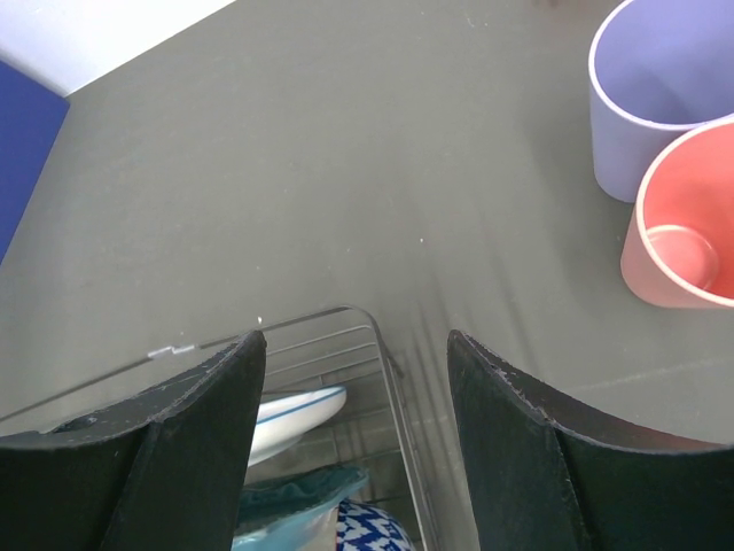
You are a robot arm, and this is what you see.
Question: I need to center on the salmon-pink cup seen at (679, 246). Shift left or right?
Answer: Right.

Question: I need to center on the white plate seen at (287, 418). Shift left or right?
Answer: Left.

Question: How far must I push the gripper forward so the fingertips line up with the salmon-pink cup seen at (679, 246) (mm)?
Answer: About 136 millimeters.

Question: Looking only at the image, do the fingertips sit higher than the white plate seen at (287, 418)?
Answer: Yes.

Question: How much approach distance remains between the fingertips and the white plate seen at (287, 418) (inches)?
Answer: About 0.5 inches.

